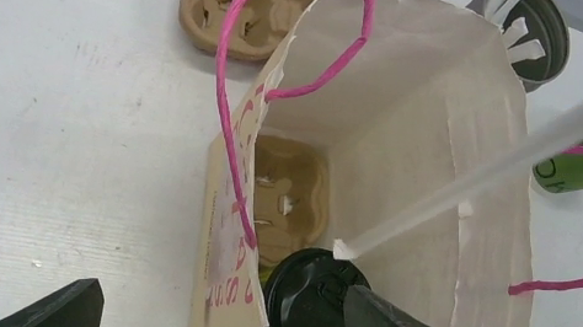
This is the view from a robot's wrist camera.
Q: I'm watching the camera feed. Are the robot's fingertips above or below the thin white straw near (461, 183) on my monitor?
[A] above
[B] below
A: [B] below
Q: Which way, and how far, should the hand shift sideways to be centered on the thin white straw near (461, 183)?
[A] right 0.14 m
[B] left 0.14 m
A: [A] right 0.14 m
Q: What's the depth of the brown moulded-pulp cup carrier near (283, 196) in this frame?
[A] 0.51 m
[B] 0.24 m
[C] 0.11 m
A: [A] 0.51 m
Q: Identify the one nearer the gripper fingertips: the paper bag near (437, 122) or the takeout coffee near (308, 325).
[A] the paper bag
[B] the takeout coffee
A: [B] the takeout coffee
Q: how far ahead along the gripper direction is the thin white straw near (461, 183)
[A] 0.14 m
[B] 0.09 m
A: [A] 0.14 m
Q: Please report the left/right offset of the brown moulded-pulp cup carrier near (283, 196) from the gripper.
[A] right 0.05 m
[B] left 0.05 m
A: [A] right 0.05 m
